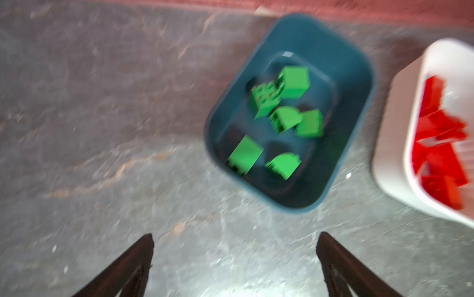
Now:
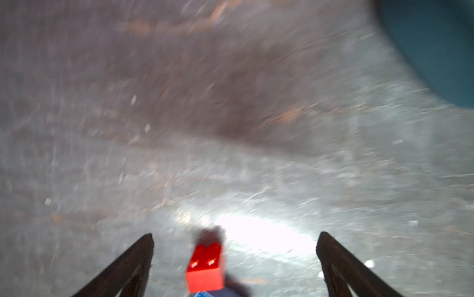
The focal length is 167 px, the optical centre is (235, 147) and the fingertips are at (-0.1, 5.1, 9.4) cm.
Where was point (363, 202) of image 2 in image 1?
[244, 280]
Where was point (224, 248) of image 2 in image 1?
out of view
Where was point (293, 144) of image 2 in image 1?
[184, 249]
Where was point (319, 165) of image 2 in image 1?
[207, 260]
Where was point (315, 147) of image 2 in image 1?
[201, 247]
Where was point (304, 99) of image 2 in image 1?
[186, 215]
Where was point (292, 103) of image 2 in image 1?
[178, 220]
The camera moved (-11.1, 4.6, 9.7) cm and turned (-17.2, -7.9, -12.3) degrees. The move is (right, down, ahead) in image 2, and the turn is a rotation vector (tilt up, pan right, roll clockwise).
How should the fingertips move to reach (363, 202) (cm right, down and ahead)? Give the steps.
Same point in image 1: (244, 280)
Lens distortion: small
Without the rotation = (244, 280) rotated by (17.2, 7.9, 12.3) degrees = (245, 214)
Parallax in x = 245 − 363 = -118 px
Pixels from centre = 245 − 235 = 10 px
Depth = (focal length × move right − pixels from centre × move ahead) ÷ parallax = (167 × (-11.1) − 10 × 9.7) ÷ (-118) = (-1853.7 − 97) ÷ (-118) = -1950.7 ÷ (-118) = 16.5 cm
Right of the camera ≈ 12.7 cm
Down from the camera ≈ 5.1 cm
Offset = (right, down, depth) − fingertips = (12.7, 5.1, 16.5) − (-0.1, 5.1, 9.4) = (12.8, 0.0, 7.1) cm
Between the fingers? no
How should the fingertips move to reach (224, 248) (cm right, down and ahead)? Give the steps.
Same point in image 1: out of view, so can't triangulate
Depth ≈ 17.9 cm
Right of the camera ≈ -1.2 cm
Down from the camera ≈ 10.1 cm
Offset = (right, down, depth) − fingertips = (-1.2, 10.1, 17.9) − (-0.1, 5.1, 9.4) = (-1.1, 5.0, 8.5) cm
Between the fingers? no
